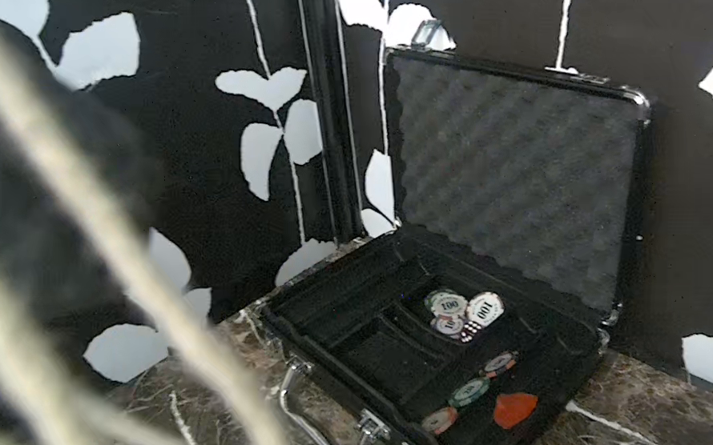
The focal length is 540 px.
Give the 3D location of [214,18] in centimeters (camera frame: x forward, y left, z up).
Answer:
(59.7, 14.6, 20.3)

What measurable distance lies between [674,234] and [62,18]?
57.5 cm

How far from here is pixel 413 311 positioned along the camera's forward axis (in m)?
0.576

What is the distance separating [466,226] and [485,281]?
0.064m

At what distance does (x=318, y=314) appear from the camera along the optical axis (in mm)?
572

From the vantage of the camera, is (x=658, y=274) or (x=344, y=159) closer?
(x=658, y=274)

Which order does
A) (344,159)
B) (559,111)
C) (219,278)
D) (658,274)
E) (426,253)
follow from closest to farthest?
(559,111) < (658,274) < (426,253) < (219,278) < (344,159)

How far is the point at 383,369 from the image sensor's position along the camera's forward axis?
1.684 feet

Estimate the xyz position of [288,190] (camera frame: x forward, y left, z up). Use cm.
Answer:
(71.7, 8.3, 3.9)

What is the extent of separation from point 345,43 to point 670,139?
398 millimetres

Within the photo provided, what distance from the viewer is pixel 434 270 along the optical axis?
2.032ft

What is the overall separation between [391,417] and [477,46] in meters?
0.343

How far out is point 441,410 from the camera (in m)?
0.448

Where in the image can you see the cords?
(69, 186)

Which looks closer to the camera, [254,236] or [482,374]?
[482,374]

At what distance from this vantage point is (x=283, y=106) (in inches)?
26.74

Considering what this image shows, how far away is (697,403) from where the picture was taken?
1.431 ft

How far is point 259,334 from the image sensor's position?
597 mm
